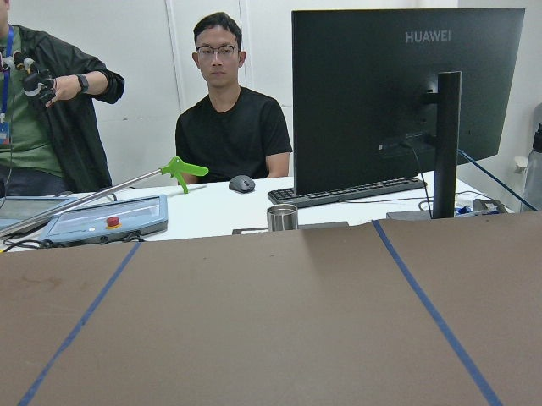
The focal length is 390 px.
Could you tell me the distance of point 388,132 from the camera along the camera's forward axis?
2.388ft

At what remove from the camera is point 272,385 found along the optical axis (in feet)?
1.167

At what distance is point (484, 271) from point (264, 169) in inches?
39.43

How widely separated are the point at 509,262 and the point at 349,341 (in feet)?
0.906

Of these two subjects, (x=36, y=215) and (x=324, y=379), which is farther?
(x=36, y=215)

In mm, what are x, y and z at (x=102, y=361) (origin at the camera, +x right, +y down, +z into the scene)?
(-173, 163, 397)

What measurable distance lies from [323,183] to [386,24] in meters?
0.288

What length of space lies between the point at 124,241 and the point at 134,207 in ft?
0.499

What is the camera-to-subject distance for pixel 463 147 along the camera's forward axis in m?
0.821

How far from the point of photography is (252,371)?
1.222ft

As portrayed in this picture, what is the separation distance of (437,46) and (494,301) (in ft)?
1.530

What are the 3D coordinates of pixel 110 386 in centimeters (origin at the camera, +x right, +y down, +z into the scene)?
(-15.1, 17.3, 36.5)

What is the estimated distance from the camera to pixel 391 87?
694 mm

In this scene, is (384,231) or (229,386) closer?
(229,386)

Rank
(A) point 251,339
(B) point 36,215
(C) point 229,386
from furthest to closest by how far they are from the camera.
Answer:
(B) point 36,215, (A) point 251,339, (C) point 229,386

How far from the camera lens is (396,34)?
26.04 inches

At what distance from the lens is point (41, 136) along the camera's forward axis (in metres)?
1.511

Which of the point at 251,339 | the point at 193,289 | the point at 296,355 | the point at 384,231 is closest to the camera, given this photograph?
the point at 296,355

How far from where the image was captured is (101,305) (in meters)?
0.489

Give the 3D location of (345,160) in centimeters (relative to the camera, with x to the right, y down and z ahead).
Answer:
(13.6, -7.6, 71.9)

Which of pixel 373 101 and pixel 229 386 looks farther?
pixel 373 101

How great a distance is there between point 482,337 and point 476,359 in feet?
0.113

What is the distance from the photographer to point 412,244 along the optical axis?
0.589m
